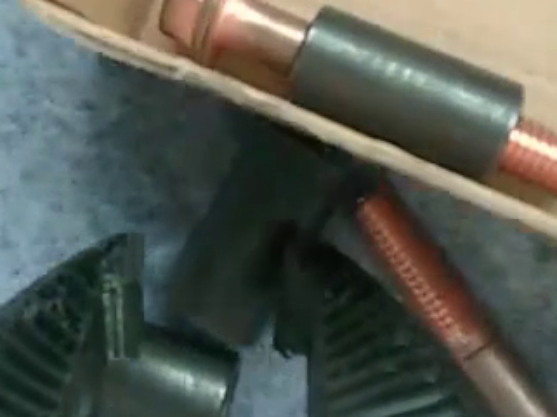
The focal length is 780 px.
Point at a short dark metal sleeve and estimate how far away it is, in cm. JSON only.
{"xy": [415, 98], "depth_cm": 11.8}
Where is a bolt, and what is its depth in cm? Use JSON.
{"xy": [210, 13], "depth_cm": 12.5}
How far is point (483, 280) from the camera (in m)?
0.132
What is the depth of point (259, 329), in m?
0.134
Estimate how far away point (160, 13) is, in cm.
14.6
